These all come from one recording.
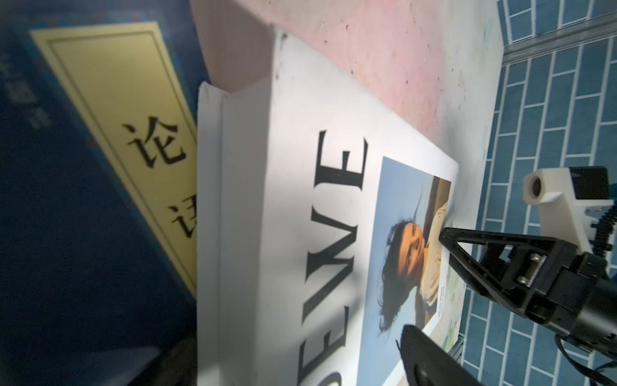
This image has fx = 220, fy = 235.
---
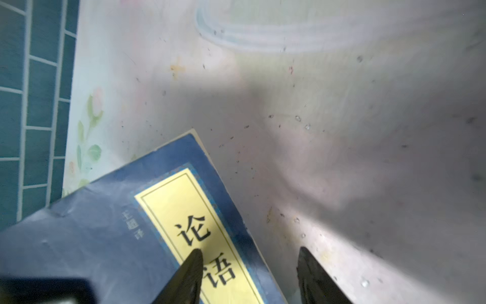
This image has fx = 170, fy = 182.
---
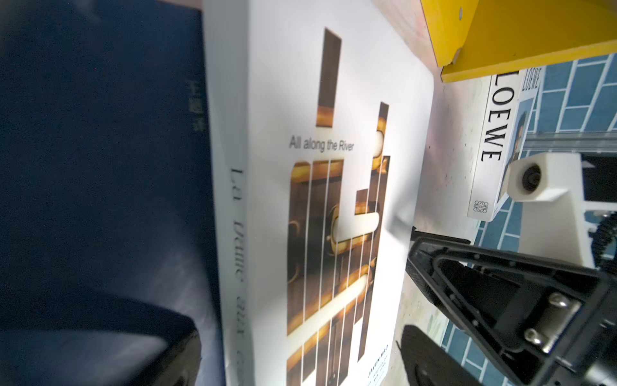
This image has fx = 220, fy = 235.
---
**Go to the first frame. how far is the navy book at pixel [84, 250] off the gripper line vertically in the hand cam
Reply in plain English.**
Move 4.9 centimetres up.

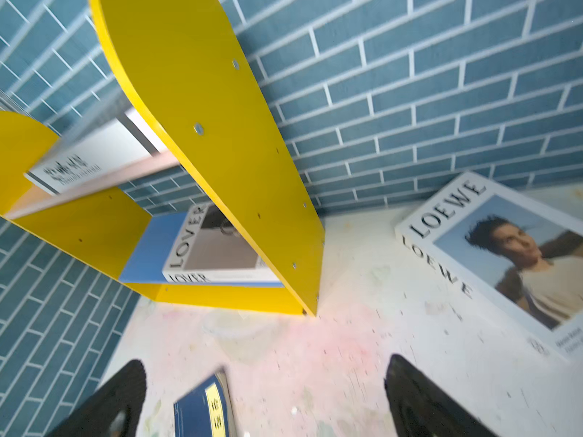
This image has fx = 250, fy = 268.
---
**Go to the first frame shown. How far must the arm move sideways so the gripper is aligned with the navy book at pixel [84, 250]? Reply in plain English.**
Approximately 6.5 centimetres left.

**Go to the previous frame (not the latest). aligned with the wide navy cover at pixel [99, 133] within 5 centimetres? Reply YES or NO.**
NO

